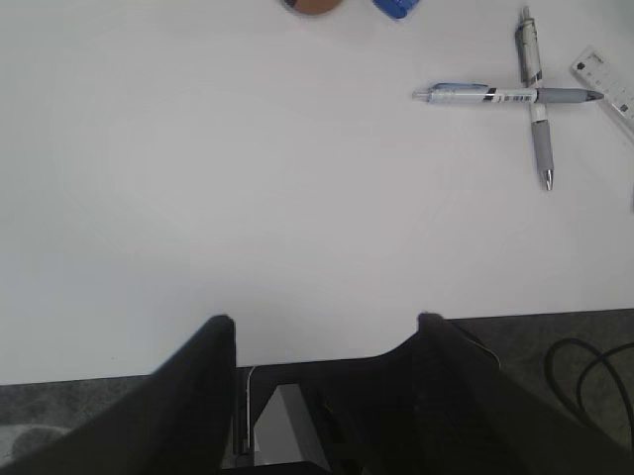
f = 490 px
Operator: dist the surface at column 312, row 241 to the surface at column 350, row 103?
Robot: About 0.108 meters.
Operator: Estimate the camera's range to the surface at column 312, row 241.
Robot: About 0.354 meters.
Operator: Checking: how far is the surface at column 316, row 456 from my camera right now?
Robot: About 0.745 meters.
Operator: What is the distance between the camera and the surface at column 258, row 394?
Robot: About 1.004 meters.
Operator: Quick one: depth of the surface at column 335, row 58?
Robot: About 0.366 meters.
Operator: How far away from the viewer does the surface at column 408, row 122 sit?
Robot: About 0.375 meters.
